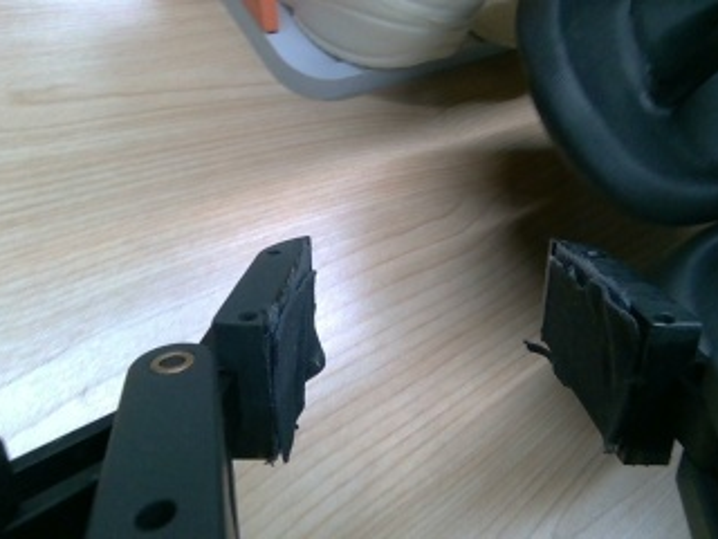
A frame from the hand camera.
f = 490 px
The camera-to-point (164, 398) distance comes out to 6.3 cm.
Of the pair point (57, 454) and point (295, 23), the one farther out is point (295, 23).
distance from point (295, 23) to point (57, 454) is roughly 20.9 cm
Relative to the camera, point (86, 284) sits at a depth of 15.5 cm.
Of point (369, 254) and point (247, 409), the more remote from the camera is point (369, 254).
